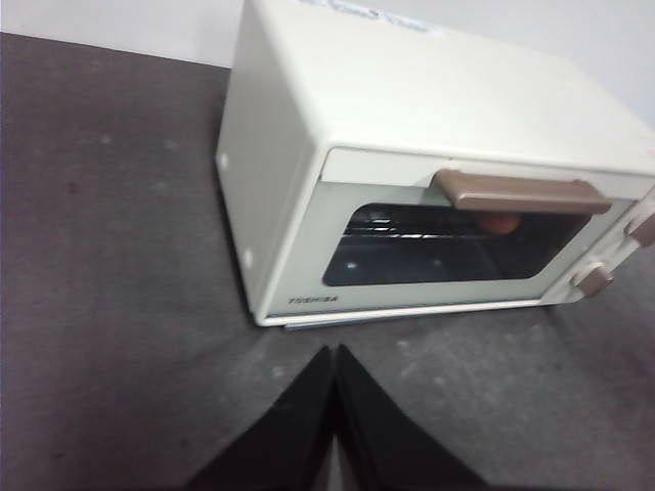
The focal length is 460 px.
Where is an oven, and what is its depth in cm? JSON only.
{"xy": [409, 153], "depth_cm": 26.3}
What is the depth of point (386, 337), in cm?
42.7
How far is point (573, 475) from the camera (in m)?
0.39
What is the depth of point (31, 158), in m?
0.44
